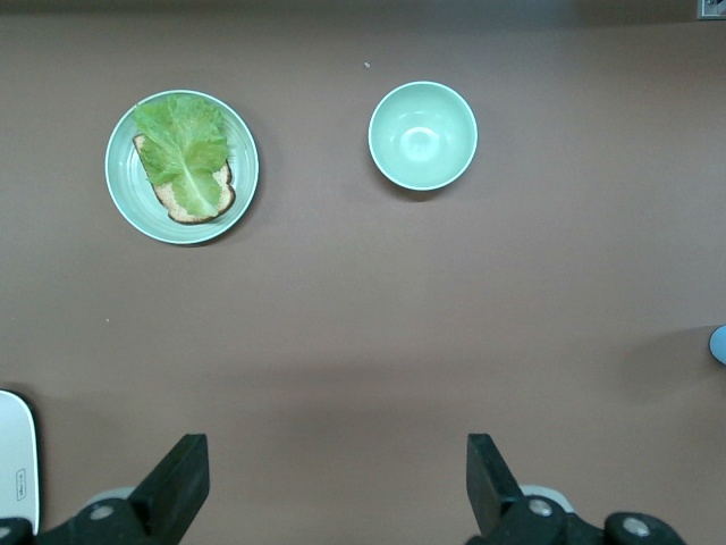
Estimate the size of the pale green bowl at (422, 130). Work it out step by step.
True size ≈ 13.3 cm
Opposite edges: (384, 174), (461, 97)
Size in pixels = √((461 - 384)² + (174 - 97)²) = 109 px
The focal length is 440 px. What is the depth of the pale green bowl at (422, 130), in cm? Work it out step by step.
Distance from the camera = focal length · true size / size in pixels = 440 · 13.3 / 109 = 53.7 cm
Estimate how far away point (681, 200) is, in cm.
60.5
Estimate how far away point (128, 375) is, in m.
0.603
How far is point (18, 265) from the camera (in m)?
0.597
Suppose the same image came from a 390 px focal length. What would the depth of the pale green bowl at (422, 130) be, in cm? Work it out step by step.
Distance from the camera = focal length · true size / size in pixels = 390 · 13.3 / 109 = 47.6 cm
